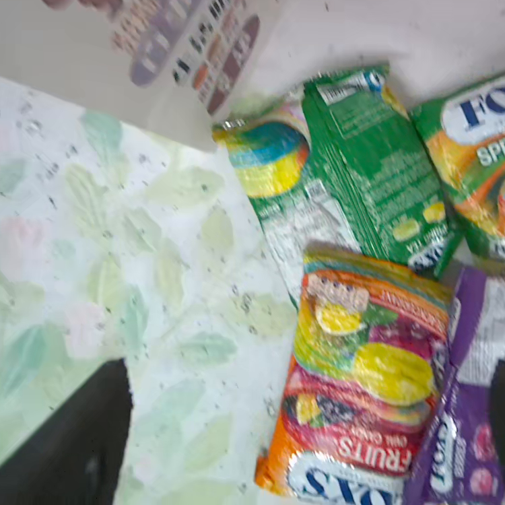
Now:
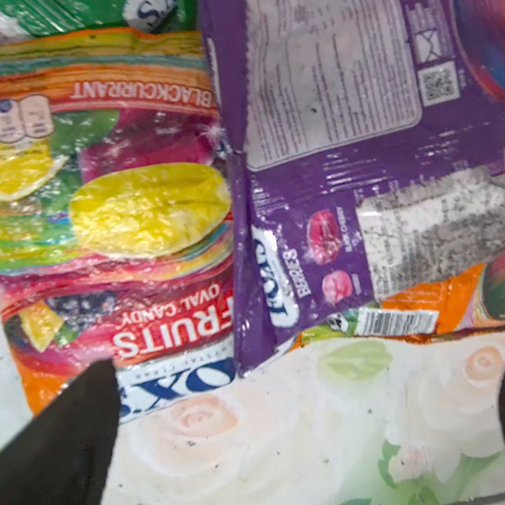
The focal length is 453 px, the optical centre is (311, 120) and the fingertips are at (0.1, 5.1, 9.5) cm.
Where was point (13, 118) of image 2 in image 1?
[351, 295]
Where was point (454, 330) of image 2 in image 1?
out of view
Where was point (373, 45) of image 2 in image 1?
out of view
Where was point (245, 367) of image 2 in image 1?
[402, 503]
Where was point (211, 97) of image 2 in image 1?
[445, 327]
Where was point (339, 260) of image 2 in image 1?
[490, 463]
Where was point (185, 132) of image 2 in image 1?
[424, 340]
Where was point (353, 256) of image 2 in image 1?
[499, 465]
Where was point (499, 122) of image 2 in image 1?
out of view
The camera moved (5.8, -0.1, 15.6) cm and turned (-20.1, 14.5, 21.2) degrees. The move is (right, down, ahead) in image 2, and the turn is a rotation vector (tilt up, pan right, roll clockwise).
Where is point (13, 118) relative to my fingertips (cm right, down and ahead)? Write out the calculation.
Match in image 1: (351, 295)
Lens distortion: small
Without the rotation = (351, 295) rotated by (20.1, -14.5, -21.2) degrees = (267, 127)
Disparity in x = 267 − 13 = 254 px
Pixels from centre = 267 − 311 = -44 px
Depth = (focal length × move right − pixels from centre × move ahead) ÷ disparity = (453 × 5.8 − (-44) × 15.6) ÷ 254 = (2627.4 − (-686.4)) ÷ 254 = 3313.8 ÷ 254 = 13.0 cm
Right of the camera = (x − centre x) × depth ÷ focal length = (13 − 311) × 13.0 ÷ 453 = -8.6 cm
Down from the camera = (y − centre y) × depth ÷ focal length = (118 − 120) × 13.0 ÷ 453 = -0.1 cm
From the fingertips = (right, down, depth) − fingertips = (-8.6, -0.1, 13.0) − (0.1, 5.1, 9.5) = (-8.7, -5.2, 3.5) cm
Between the fingers? no
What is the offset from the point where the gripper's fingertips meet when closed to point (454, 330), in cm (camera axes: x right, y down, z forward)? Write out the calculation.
Match in image 1: out of view, so can't triangulate
Depth ≈ 20.4 cm
Right of the camera ≈ 6.4 cm
Down from the camera ≈ 8.8 cm
From the fingertips = (right, down, depth) − fingertips = (6.4, 8.8, 20.4) − (0.1, 5.1, 9.5) = (6.3, 3.7, 10.9) cm
Between the fingers? no
